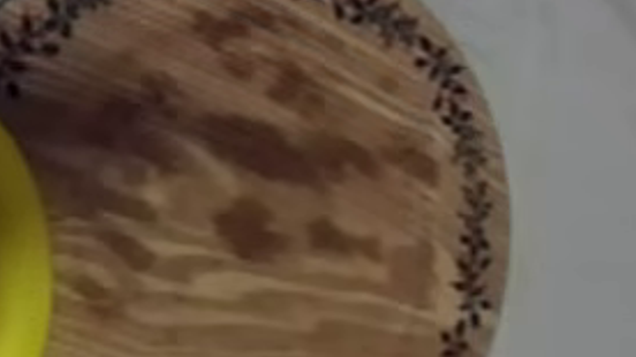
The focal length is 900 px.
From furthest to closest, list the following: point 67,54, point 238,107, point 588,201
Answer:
1. point 588,201
2. point 238,107
3. point 67,54

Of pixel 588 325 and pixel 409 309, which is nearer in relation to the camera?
pixel 409 309

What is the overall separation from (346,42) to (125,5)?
0.351ft

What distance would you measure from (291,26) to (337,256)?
4.39 inches

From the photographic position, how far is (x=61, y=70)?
0.356 meters

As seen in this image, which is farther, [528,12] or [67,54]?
[528,12]

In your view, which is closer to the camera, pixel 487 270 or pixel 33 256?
pixel 33 256

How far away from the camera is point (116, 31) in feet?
1.203

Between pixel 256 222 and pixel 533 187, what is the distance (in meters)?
0.167

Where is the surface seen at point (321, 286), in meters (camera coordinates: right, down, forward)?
(0.002, 0.052, 0.426)

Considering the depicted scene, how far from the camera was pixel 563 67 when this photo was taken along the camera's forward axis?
1.607ft

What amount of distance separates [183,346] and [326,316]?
73mm

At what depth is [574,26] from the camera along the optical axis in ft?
1.615

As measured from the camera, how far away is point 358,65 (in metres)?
0.422

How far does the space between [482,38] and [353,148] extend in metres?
0.097

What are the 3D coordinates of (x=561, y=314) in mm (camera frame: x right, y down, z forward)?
(142, 77, 505)

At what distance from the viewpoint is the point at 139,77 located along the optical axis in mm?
378

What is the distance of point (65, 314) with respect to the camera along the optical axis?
1.209ft

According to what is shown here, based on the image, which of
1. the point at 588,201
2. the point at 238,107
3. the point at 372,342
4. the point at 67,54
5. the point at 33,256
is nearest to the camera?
the point at 33,256

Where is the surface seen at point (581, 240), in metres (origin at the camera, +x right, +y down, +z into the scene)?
(0.154, 0.034, 0.507)

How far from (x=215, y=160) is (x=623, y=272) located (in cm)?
27.4

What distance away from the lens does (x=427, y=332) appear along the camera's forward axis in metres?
0.451

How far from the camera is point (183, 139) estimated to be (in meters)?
0.389
